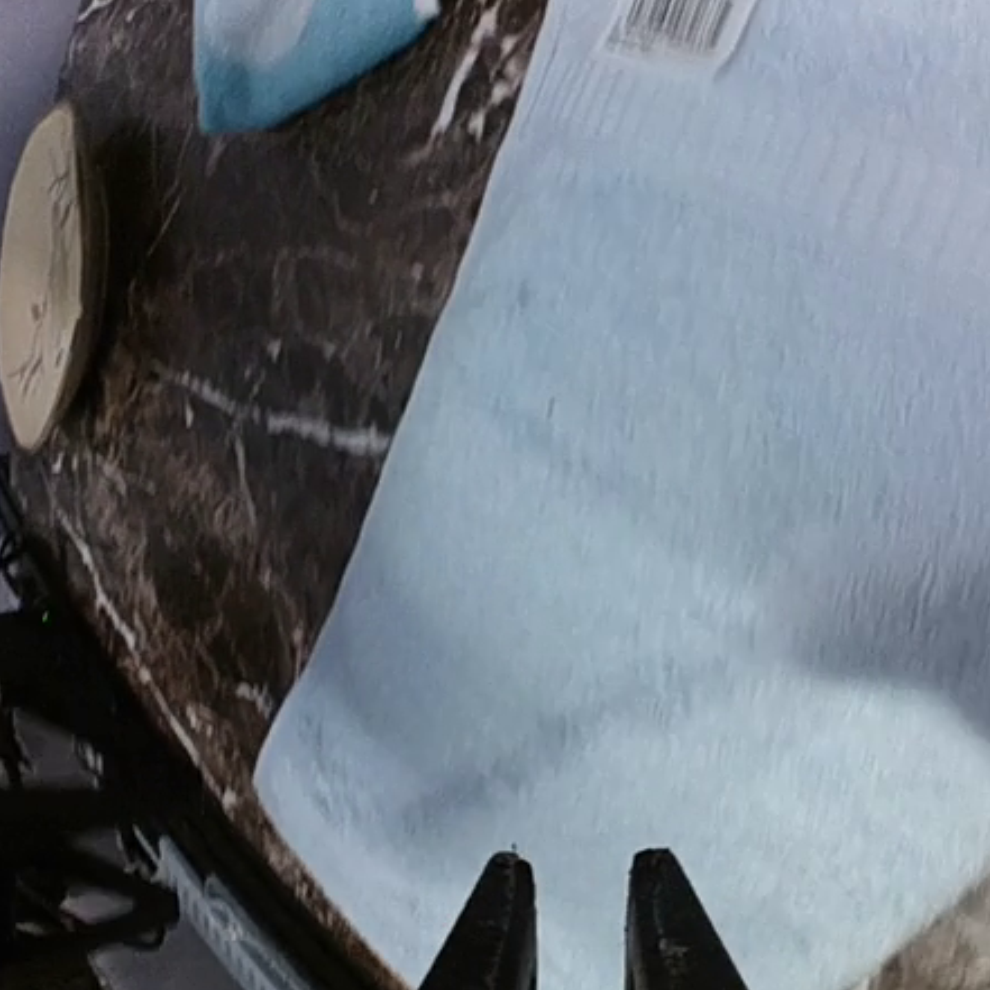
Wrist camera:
If you had to move the pale blue towel at pixel (860, 411) by hand to line it up with the gripper, which sideways direction in the image would you move it? Answer in JSON.
Answer: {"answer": "left"}
Which vertical direction in image space increases the gripper's clearance from the white label at pixel (685, 3)? Answer in JSON.
Answer: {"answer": "down"}
In the picture, would the cloth at pixel (292, 25) be moved right or left to get to the white label at pixel (685, 3)? Answer in JSON.
Answer: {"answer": "right"}
Down or up in the picture: which way must the white label at pixel (685, 3) go to end up at the pale blue towel at pixel (860, 411)? Answer in JSON.
Answer: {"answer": "down"}
Hey, in this wrist-cam shot, is the cloth at pixel (292, 25) down or up from the pale blue towel at pixel (860, 411)? Answer in JSON.
Answer: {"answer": "up"}
